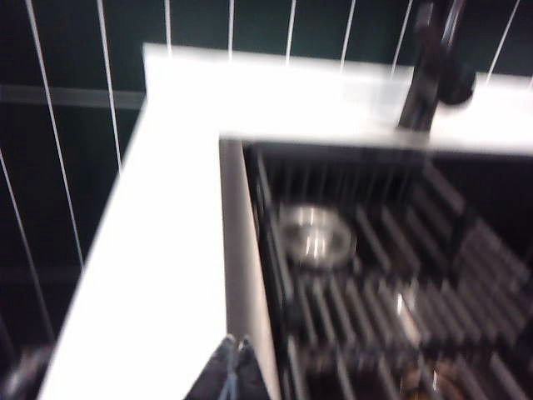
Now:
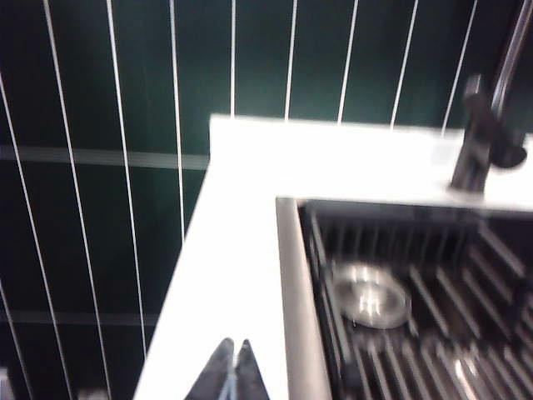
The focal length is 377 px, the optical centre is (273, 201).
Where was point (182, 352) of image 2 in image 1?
[112, 305]
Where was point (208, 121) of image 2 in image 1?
[142, 52]
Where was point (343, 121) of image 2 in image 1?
[292, 55]
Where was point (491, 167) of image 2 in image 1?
[438, 105]
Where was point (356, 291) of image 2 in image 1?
[303, 233]
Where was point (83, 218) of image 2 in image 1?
[5, 165]
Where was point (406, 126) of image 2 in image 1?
[357, 61]
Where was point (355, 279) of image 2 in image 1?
[302, 221]
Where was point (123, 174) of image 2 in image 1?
[47, 113]
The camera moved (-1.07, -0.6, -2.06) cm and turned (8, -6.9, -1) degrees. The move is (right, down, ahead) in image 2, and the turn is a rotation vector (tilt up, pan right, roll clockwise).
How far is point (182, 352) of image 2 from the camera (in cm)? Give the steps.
Match in image 1: (112, 305)
Lens distortion: small
Without the rotation = (112, 305) rotated by (-8, 6.9, 1) degrees = (155, 356)
Shift in x = 155 − 182 = -27 px
Pixels from centre = 155 − 273 = -118 px
Depth = (focal length × move right − pixels from centre × move ahead) ÷ shift = (377 × (-1.07) − (-118) × (-2.06)) ÷ (-27) = (-403.39 − 243.08) ÷ (-27) = -646.47 ÷ (-27) = 23.9 cm
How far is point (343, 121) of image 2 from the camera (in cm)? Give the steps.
Match in image 1: (292, 55)
Lens distortion: small
Without the rotation = (292, 55) rotated by (-8, 6.9, 1) degrees = (338, 112)
Shift in y = 112 − 121 = -9 px, too small to triangulate
Depth by eye ≈ 54.6 cm
